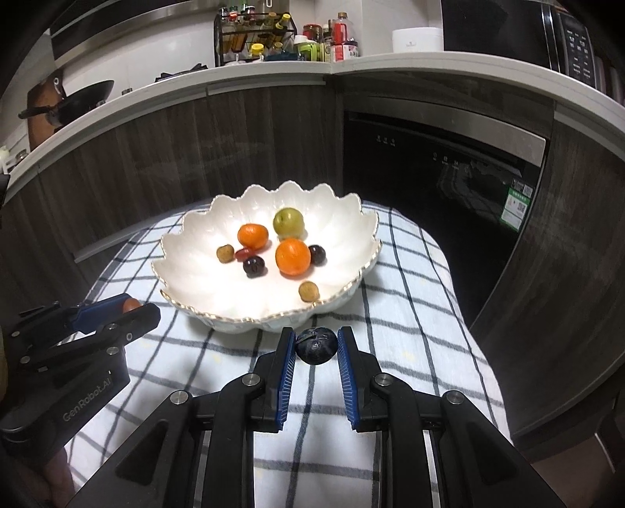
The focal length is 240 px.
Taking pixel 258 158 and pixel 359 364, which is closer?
pixel 359 364

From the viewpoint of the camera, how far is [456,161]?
38.2cm

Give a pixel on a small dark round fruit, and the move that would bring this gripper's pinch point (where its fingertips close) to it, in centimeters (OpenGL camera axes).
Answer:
(315, 345), offset (-0.1, -0.2, 1.3)

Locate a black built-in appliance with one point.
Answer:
[441, 156]

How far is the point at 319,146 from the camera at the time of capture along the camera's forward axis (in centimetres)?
72.5

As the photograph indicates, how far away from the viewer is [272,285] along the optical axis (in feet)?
0.966

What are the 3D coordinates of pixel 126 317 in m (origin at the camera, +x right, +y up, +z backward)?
(-0.116, -0.029, -0.112)

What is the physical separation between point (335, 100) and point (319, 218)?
1.769 ft

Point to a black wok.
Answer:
[84, 97]

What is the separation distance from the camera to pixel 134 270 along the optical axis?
1.082 ft

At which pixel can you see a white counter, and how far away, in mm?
[273,72], 492 mm

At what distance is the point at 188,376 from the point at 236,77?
2.233 feet

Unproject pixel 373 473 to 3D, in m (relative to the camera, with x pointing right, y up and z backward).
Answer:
(0.044, -0.156, -0.131)

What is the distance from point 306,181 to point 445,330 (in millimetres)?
690

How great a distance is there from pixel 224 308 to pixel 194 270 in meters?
0.084

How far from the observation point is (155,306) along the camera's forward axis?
14.4 centimetres

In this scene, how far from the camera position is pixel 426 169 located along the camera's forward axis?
1.527 ft

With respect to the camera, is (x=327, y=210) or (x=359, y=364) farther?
(x=327, y=210)

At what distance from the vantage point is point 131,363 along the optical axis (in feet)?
0.674

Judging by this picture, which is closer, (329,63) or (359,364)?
(359,364)

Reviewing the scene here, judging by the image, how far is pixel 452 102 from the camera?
1.062 feet
